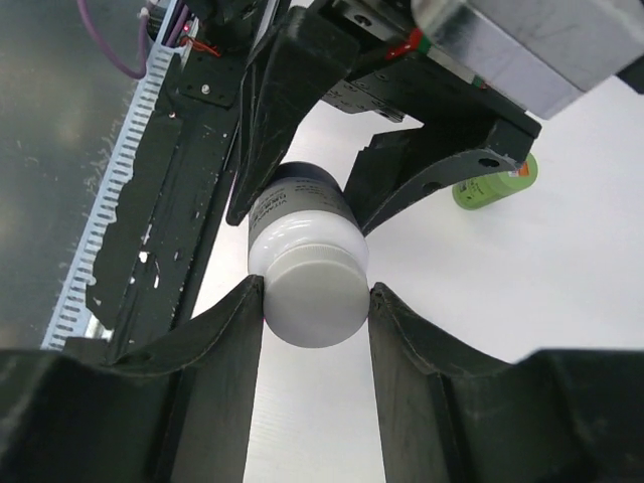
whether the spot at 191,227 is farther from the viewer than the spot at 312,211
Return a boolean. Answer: True
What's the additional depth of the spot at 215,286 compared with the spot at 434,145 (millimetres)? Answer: Approximately 303 mm
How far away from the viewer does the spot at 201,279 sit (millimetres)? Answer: Approximately 466 mm
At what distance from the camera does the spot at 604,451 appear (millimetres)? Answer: Approximately 30 mm
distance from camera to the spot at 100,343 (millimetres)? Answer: Approximately 438 mm
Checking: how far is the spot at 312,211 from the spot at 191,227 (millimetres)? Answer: Approximately 351 mm
